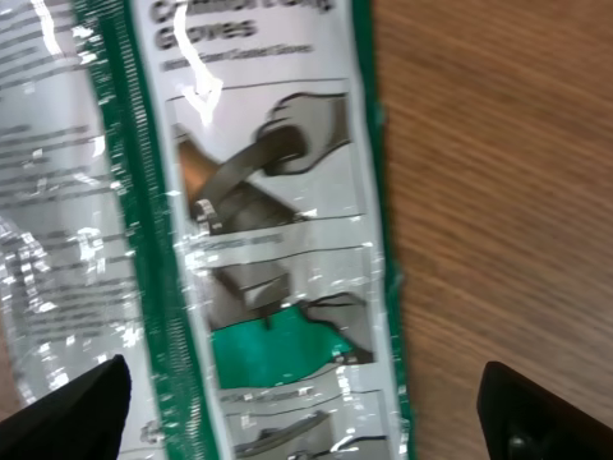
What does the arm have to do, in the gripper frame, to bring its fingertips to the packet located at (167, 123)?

4.4 cm left / 4.7 cm up / 6.2 cm forward.

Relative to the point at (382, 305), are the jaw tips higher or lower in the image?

Lower.

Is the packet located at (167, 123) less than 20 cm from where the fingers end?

Yes.

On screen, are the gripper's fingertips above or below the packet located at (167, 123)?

Below.

